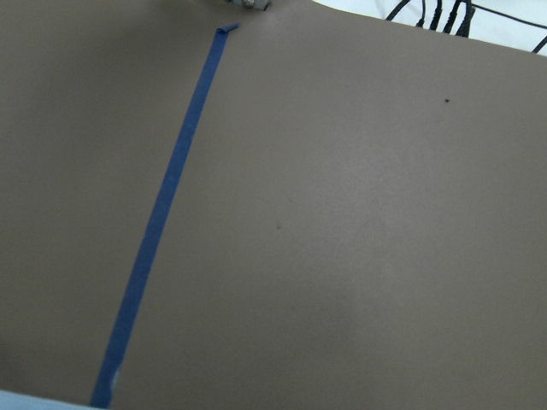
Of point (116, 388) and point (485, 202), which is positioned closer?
point (116, 388)

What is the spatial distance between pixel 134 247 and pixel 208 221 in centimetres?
4.5

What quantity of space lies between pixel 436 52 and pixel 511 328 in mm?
230

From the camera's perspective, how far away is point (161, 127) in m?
0.27

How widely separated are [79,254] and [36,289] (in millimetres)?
28

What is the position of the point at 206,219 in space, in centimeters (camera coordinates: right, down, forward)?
(-4.2, 1.0, 24.5)

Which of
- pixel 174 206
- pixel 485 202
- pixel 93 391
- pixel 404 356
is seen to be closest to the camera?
pixel 93 391

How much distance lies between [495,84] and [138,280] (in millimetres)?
318

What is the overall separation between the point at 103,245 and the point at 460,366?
0.22m

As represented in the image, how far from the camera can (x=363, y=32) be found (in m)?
0.34

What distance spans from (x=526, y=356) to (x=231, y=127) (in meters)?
0.23

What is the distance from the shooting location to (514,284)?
9.90 inches

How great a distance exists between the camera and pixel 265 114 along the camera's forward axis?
0.29 metres

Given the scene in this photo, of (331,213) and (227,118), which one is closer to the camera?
(331,213)

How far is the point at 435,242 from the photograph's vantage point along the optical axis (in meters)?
0.26

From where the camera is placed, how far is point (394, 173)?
27.8 cm

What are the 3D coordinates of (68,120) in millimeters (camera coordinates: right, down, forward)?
(-138, -56, 264)

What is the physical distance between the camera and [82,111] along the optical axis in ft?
0.88

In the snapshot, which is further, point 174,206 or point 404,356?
point 174,206

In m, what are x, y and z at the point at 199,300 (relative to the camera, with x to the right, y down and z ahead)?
(-0.042, 0.054, 0.223)

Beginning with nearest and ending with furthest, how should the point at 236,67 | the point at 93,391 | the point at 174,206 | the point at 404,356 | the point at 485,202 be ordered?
the point at 93,391
the point at 404,356
the point at 174,206
the point at 485,202
the point at 236,67

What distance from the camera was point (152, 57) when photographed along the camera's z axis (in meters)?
0.30

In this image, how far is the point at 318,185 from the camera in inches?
10.49
